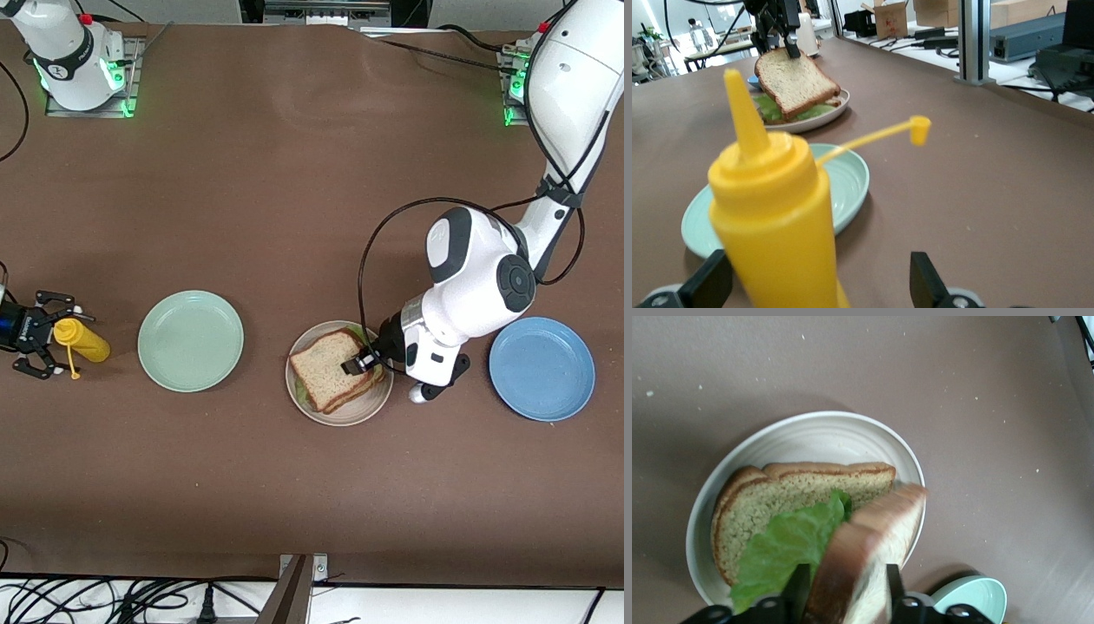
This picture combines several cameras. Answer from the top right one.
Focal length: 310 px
The mint green plate @ column 854, row 184 is on the left or the right of the end effector?
a) left
b) right
b
Distance the end effector must still advance to draw level with the mint green plate @ column 854, row 184?
a) 0.087 m
b) 0.169 m
b
What up/down adjustment of the end effector, in its own frame, centers it on the yellow squeeze bottle @ column 771, row 216?
a) 0.043 m down
b) 0.043 m up
b
